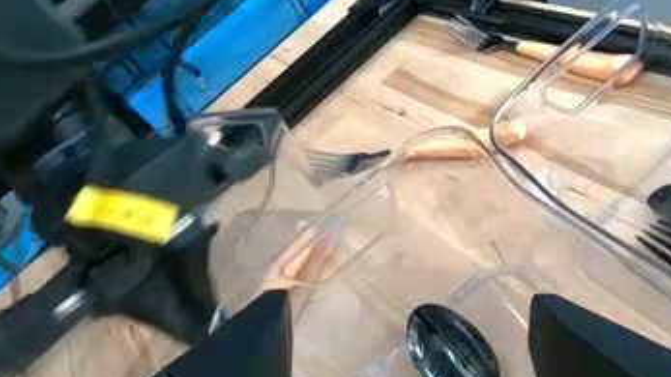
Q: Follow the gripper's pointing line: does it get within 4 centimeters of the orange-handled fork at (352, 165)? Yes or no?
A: No.
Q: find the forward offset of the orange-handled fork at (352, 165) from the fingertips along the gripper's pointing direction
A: 16.8 inches.
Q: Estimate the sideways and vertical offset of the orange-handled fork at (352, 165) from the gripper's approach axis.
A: 1.0 inches left, 3.9 inches down.
